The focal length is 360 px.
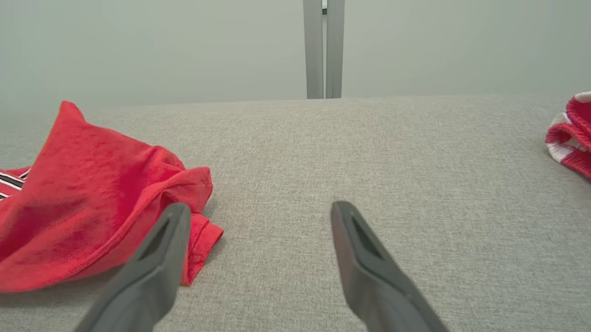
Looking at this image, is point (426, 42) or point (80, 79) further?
point (80, 79)

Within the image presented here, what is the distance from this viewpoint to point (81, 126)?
0.208 m

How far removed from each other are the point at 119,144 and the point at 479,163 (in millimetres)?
287

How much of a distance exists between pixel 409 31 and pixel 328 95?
7.84 inches

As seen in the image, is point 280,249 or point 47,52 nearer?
point 280,249

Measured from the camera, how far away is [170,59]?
78.2 cm

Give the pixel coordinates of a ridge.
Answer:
(75, 141)

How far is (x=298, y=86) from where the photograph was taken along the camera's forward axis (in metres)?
0.804

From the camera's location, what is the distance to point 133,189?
219mm

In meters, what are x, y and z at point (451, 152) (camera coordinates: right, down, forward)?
(0.138, -0.011, 0.339)

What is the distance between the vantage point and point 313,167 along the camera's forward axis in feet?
1.070

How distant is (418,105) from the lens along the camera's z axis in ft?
1.462

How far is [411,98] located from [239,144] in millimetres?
236

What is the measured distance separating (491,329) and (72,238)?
0.246 metres

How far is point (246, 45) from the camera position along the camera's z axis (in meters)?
0.760

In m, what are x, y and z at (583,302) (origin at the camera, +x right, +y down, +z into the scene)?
(0.160, 0.076, 0.211)

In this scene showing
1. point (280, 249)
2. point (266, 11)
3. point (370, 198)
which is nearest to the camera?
point (280, 249)

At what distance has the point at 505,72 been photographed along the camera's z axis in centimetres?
76.1
